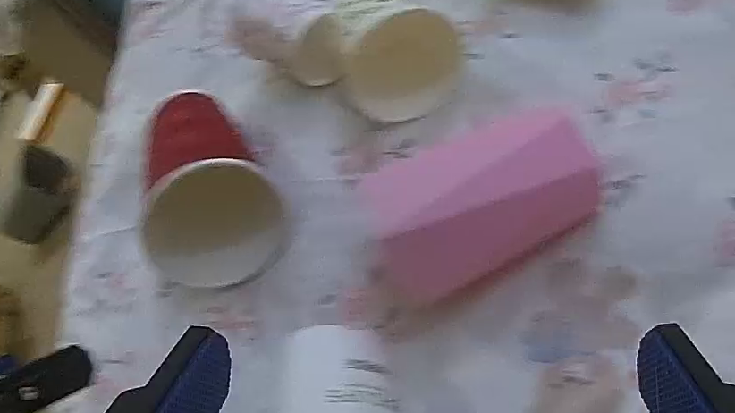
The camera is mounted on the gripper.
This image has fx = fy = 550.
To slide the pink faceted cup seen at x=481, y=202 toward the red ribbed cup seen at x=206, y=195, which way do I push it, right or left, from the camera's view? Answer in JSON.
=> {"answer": "left"}
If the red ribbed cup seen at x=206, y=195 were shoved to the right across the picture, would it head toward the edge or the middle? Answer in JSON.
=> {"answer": "the middle"}
